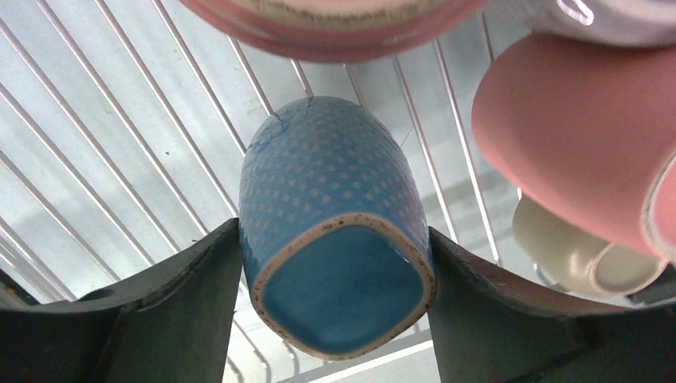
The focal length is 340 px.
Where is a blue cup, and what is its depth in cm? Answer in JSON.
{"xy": [334, 234], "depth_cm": 9.5}
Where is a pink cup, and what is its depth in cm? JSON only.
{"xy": [573, 113], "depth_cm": 12.0}
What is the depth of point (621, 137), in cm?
10.4
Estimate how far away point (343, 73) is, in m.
0.218
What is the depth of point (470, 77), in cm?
22.3
